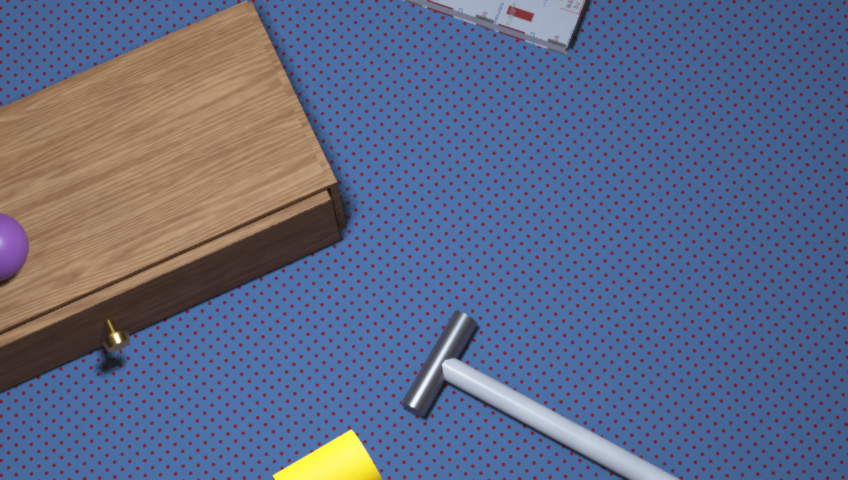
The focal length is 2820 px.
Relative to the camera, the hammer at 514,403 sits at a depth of 2.8 m.
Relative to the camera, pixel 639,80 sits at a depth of 2.9 m.
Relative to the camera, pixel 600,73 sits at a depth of 2.9 m.
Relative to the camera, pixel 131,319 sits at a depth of 2.8 m.
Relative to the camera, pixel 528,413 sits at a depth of 2.8 m.
